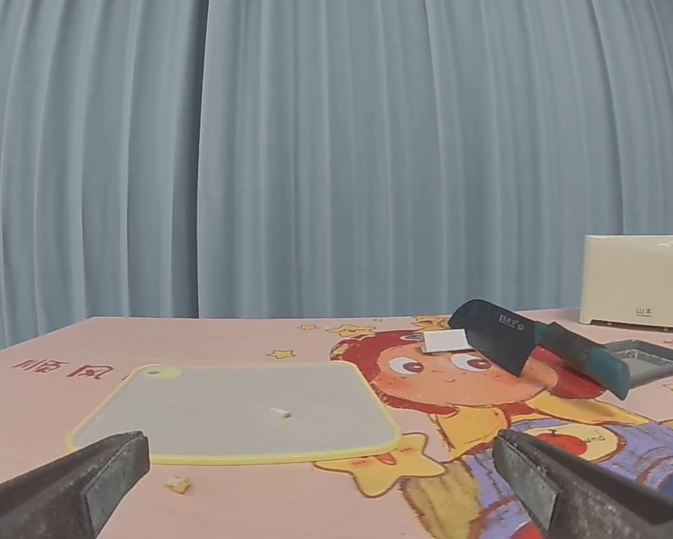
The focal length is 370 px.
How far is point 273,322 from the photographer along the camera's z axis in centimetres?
67.6

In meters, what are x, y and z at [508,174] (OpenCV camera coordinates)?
(0.612, -0.331, 1.222)

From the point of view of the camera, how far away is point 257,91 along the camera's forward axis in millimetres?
1140

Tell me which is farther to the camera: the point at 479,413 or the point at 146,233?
the point at 146,233

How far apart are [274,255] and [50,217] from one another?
88.6cm

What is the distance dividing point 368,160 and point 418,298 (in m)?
0.49

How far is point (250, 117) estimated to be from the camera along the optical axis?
116.0cm

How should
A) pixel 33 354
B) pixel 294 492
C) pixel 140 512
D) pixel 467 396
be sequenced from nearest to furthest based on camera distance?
pixel 140 512, pixel 294 492, pixel 467 396, pixel 33 354

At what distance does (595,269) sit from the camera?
57.5 centimetres

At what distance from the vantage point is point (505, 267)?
123.9cm

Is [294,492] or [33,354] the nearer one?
[294,492]

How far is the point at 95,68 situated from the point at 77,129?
24.6 cm

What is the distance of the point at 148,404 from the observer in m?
0.30

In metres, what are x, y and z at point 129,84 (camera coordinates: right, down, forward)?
(-0.721, -0.655, 1.083)

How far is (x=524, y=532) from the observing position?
0.16 m

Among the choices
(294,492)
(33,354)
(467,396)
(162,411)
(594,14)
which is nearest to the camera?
(294,492)

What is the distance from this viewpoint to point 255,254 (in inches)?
46.55

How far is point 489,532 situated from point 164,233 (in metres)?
1.19

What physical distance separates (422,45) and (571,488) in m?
1.43

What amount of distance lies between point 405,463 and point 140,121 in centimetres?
131.3

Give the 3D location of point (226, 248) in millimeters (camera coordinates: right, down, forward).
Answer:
(-360, -67, 1173)

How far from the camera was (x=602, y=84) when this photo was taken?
1.23 meters

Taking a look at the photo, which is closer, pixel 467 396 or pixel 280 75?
pixel 467 396
